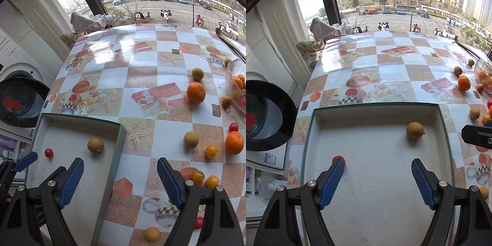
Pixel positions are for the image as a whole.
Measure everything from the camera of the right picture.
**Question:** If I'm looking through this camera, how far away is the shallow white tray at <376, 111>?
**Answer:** ~18.5 cm

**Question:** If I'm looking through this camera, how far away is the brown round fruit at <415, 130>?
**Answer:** ~15.9 cm

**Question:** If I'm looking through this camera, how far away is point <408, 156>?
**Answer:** ~16.1 cm

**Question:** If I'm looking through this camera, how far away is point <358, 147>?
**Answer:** ~17.8 cm

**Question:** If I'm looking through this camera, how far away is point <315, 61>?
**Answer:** ~80.8 cm

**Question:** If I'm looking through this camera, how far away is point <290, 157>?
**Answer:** ~19.0 cm

